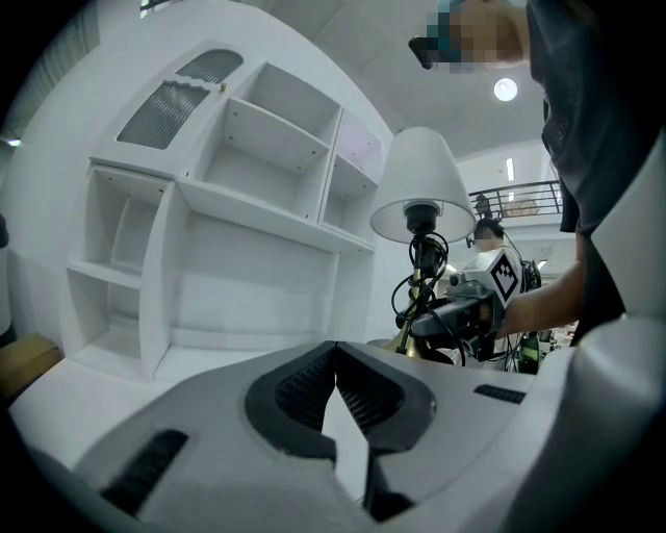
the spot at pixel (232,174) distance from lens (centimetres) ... 52
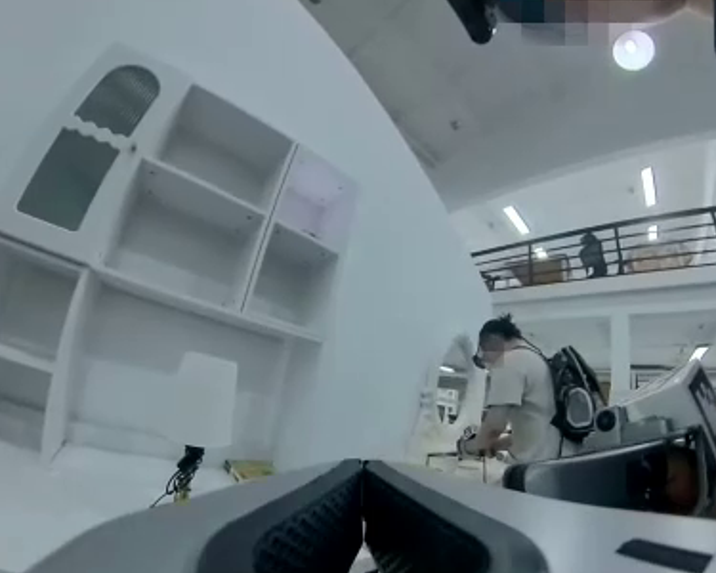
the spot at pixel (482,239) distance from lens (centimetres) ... 538
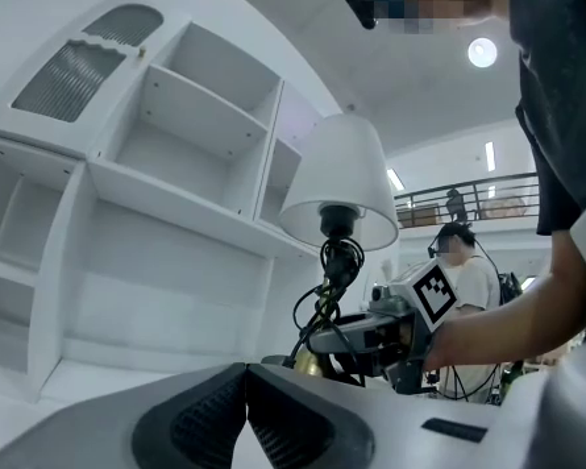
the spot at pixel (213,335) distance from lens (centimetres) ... 61
